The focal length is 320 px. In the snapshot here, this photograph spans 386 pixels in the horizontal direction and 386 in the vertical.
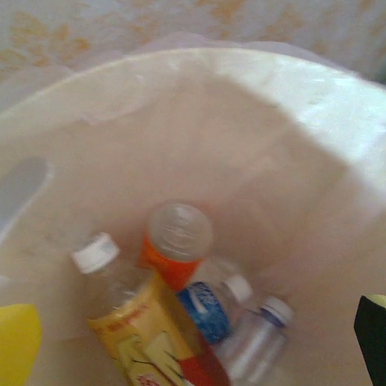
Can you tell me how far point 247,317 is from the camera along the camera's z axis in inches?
13.70

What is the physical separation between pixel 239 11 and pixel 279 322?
0.297 m

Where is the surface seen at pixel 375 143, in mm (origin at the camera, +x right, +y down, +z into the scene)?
(98, -27, 172)

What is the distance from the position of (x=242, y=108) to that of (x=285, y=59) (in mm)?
38

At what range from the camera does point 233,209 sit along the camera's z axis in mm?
283

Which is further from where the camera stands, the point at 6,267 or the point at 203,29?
the point at 203,29

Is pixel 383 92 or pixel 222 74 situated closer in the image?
pixel 383 92

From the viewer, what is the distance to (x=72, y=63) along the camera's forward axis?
0.194 meters

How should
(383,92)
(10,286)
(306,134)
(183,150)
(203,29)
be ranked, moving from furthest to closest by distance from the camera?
(203,29), (183,150), (306,134), (10,286), (383,92)

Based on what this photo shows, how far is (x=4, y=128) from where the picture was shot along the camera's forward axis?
0.138 meters

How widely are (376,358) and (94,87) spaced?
0.502 feet

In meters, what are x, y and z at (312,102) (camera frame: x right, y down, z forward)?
(0.067, -0.050, 0.178)

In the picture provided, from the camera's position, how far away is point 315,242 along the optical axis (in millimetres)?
250

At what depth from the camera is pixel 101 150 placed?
184mm

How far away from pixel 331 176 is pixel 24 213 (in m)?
0.183

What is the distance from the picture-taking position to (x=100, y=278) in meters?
0.222

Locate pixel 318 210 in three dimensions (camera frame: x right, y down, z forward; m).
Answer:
(0.090, 0.013, 0.231)

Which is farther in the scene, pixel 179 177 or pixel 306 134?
pixel 179 177

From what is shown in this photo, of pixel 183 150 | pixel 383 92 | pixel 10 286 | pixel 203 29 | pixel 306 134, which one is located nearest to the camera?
pixel 383 92

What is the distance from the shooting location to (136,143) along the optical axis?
19.6cm

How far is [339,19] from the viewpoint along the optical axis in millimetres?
349

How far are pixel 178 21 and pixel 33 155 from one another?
5.35 inches

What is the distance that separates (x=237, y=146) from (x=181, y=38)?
3.54 inches
